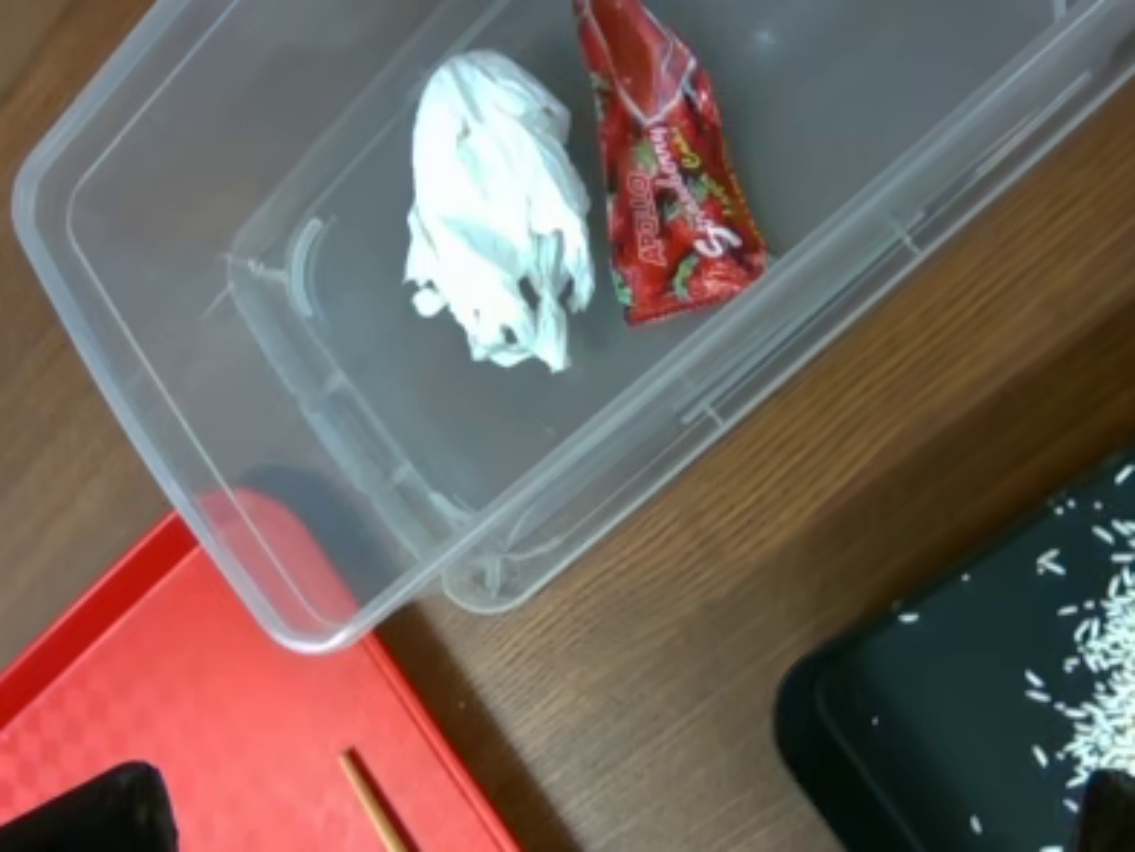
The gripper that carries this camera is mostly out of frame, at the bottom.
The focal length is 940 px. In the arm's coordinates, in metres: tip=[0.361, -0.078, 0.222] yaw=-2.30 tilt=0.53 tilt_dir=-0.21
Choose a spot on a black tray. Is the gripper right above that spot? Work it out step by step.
Black tray: pixel (908, 720)
Going straight down, the gripper lands at: (813, 589)
Offset right in the picture ~ 0.032 m
Offset up in the picture ~ -0.041 m
Picture right, in the arm's axes = (cos(yaw), sin(yaw)) = (cos(-2.30), sin(-2.30)) = (-0.666, -0.746)
Picture up, in the arm's axes = (-sin(yaw), cos(yaw)) = (0.746, -0.666)
Move = offset right * picture right + offset up * picture up = 0.032 * (-0.666, -0.746) + (-0.041) * (0.746, -0.666) = (-0.052, 0.003) m
Target = tip + move = (0.361, -0.078) + (-0.052, 0.003) = (0.309, -0.075) m
Distance to move = sqrt((-0.052)**2 + 0.003**2) = 0.052 m
Lined up (within 0.02 m)? 0.052 >= 0.02, so no
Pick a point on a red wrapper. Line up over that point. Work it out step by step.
Red wrapper: pixel (691, 255)
Going straight down, the gripper lands at: (813, 589)
Offset right in the picture ~ -0.036 m
Offset up in the picture ~ 0.108 m
Picture right, in the arm's axes = (cos(yaw), sin(yaw)) = (cos(-2.30), sin(-2.30)) = (-0.666, -0.746)
Picture up, in the arm's axes = (-sin(yaw), cos(yaw)) = (0.746, -0.666)
Move = offset right * picture right + offset up * picture up = -0.036 * (-0.666, -0.746) + 0.108 * (0.746, -0.666) = (0.105, -0.045) m
Target = tip + move = (0.361, -0.078) + (0.105, -0.045) = (0.466, -0.123) m
Distance to move = sqrt(0.105**2 + (-0.045)**2) = 0.114 m
Lined up already (within 0.02 m)? 0.114 >= 0.02, so no
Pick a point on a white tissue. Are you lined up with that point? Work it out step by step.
White tissue: pixel (498, 212)
Going straight down, the gripper lands at: (813, 589)
Offset right in the picture ~ -0.102 m
Offset up in the picture ~ 0.126 m
Picture right, in the arm's axes = (cos(yaw), sin(yaw)) = (cos(-2.30), sin(-2.30)) = (-0.666, -0.746)
Picture up, in the arm's axes = (-sin(yaw), cos(yaw)) = (0.746, -0.666)
Move = offset right * picture right + offset up * picture up = -0.102 * (-0.666, -0.746) + 0.126 * (0.746, -0.666) = (0.162, -0.008) m
Target = tip + move = (0.361, -0.078) + (0.162, -0.008) = (0.523, -0.086) m
Distance to move = sqrt(0.162**2 + (-0.008)**2) = 0.162 m
Lined up (within 0.02 m)? 0.162 >= 0.02, so no
